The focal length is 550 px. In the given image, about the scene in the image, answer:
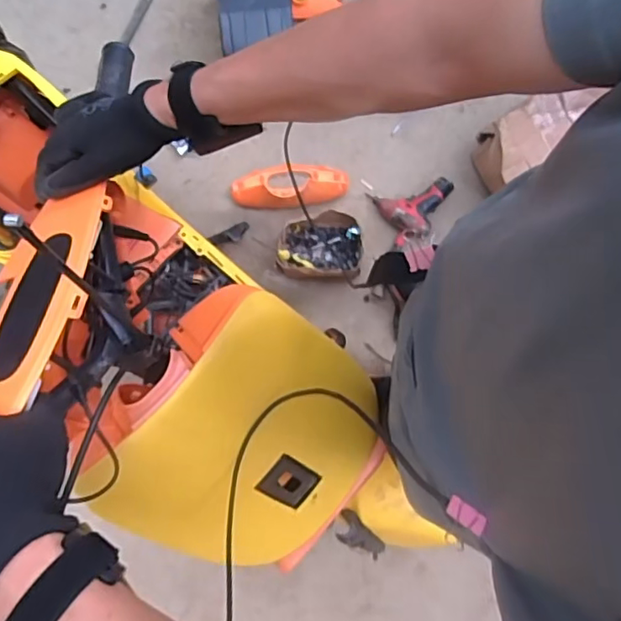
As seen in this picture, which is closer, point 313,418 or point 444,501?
point 444,501

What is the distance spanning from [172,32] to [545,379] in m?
1.632

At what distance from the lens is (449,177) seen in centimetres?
142.4

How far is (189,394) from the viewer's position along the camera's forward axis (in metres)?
0.535

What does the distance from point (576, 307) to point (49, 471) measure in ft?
0.995

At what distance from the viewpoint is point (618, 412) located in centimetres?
22.8

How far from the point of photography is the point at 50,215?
1.518 feet

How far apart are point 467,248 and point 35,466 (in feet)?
1.042

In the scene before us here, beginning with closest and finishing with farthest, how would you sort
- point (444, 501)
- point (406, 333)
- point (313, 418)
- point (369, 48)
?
point (369, 48) → point (444, 501) → point (406, 333) → point (313, 418)

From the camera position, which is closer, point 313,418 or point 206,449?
point 206,449

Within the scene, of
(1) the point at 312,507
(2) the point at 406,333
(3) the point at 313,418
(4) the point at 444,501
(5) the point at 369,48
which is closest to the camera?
(5) the point at 369,48

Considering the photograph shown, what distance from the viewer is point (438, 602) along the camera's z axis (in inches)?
57.41

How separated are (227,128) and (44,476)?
11.12 inches

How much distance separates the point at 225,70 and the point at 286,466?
0.454 m

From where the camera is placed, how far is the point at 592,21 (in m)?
0.244

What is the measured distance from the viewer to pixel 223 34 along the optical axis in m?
1.344

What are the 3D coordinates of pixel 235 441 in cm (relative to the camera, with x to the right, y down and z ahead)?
(-7.7, 12.0, 59.3)

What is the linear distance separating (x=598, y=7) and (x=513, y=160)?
1072 mm

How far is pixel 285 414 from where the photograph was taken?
0.628 m

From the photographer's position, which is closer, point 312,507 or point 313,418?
point 313,418

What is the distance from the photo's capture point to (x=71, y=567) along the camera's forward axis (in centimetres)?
31.2

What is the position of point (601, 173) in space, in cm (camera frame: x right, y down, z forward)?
(13.2, -6.5, 24.7)

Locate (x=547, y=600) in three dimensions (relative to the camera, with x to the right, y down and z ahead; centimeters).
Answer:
(12.4, 14.4, 33.7)
